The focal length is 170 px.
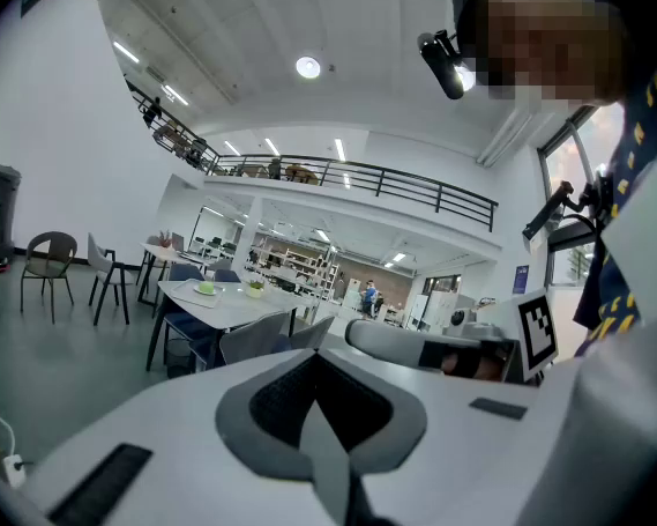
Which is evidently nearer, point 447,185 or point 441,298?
point 447,185

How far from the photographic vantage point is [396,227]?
3236 millimetres

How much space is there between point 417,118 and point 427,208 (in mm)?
2125

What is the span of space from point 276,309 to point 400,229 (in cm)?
293.9

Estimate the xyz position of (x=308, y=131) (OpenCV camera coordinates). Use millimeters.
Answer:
(-592, -4452, 5077)

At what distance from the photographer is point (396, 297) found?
6617 mm

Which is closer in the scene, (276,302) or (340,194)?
(276,302)

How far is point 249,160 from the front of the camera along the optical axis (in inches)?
183.60

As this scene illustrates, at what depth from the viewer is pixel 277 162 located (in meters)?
4.364

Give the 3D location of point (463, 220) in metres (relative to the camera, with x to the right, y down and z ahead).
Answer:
(2.737, -0.867, 3.050)

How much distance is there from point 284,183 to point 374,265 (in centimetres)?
472.5

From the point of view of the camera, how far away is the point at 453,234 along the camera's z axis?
3012 millimetres

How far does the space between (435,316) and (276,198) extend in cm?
485.0

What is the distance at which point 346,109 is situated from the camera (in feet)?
12.036

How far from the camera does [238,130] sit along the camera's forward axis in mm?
4904

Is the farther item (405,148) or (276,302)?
(405,148)

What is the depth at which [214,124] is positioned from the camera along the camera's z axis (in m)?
4.951
